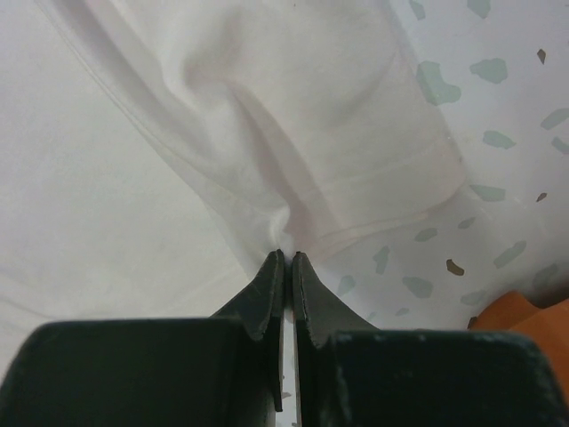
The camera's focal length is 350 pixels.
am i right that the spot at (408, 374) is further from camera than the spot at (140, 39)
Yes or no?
No

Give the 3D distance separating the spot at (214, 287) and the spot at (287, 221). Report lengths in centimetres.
6.7

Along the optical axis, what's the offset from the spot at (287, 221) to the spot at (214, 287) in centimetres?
3.3

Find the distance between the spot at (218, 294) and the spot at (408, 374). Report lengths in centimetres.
18.9

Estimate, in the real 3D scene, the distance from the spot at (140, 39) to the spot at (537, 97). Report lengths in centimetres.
16.5

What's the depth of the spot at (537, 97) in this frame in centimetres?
14.3

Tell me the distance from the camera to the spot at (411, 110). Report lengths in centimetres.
14.9

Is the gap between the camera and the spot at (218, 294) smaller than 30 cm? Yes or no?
Yes

